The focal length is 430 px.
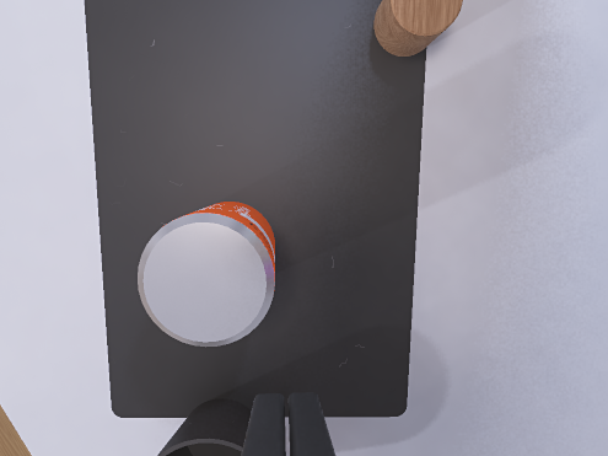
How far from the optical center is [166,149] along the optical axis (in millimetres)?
311

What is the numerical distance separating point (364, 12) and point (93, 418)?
1.203ft

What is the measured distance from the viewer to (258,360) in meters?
0.332

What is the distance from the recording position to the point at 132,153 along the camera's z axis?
1.015ft

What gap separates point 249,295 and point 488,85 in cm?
23.8

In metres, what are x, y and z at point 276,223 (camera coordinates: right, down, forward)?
(-0.021, -0.003, 0.322)

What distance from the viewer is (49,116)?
304 mm

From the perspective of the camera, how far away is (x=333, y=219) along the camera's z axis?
32.4 centimetres

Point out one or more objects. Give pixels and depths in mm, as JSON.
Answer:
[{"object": "can", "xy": [209, 274], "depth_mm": 200}, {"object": "cylinder", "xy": [418, 6], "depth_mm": 268}]

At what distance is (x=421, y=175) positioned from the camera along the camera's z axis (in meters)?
0.326

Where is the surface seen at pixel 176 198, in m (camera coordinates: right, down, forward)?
(-0.094, -0.021, 0.315)

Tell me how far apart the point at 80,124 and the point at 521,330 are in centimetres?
36.6

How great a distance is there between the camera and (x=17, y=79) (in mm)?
300

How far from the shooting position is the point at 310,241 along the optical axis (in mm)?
325
